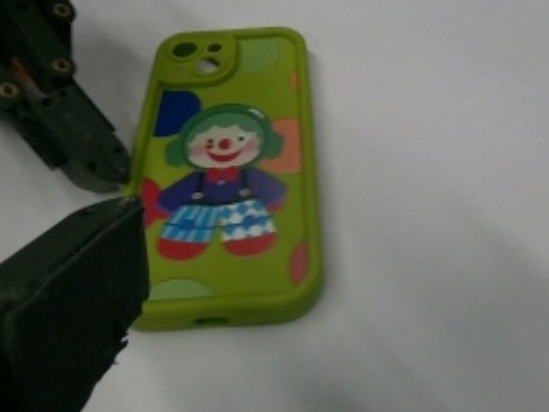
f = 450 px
Quick check: the green case wider than 10 centimetres?
Answer: No
